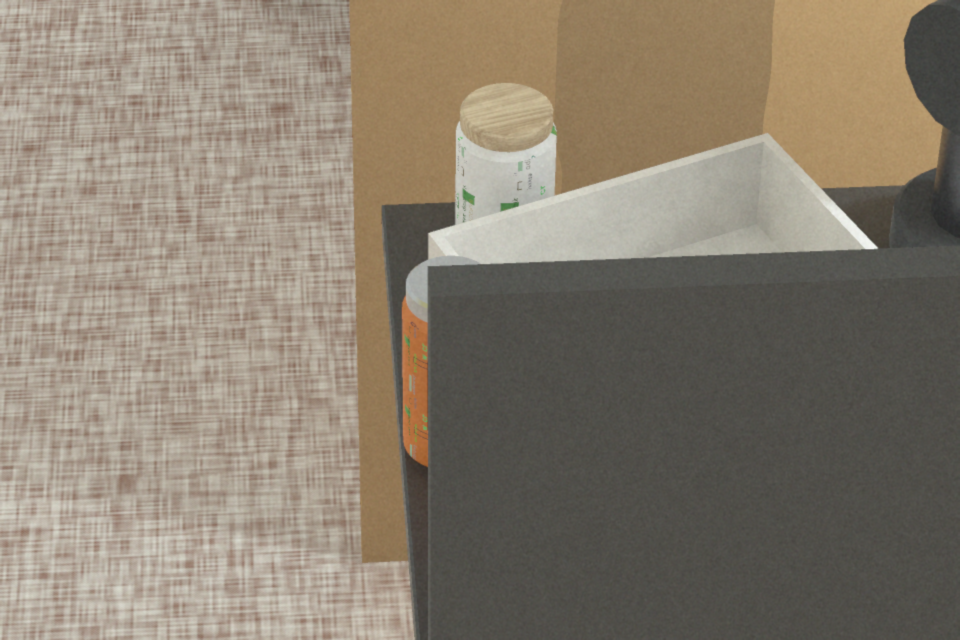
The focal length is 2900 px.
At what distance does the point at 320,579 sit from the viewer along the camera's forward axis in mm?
2720

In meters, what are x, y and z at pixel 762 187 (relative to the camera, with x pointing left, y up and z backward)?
(-0.197, 0.092, -2.021)

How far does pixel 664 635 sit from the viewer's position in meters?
1.325

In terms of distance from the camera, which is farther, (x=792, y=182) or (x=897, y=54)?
(x=897, y=54)

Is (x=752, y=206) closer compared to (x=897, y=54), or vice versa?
(x=752, y=206)

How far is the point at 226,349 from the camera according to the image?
297.3 centimetres

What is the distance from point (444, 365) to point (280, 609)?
1.510 meters

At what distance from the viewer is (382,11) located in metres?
2.340

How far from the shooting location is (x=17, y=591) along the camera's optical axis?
2.704m

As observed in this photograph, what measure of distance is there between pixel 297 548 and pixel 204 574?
0.304 ft

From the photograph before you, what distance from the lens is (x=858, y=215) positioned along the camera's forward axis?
2059mm

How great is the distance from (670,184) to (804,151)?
50.5 cm

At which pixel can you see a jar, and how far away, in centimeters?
[503,150], 193.6 centimeters

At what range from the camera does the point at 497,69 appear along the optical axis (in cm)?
238.5

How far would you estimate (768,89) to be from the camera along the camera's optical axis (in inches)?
95.24

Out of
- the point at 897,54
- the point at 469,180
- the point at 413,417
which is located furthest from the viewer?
the point at 897,54

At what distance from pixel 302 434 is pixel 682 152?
0.602 metres

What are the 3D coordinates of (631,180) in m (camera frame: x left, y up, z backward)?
(-0.103, 0.094, -1.964)
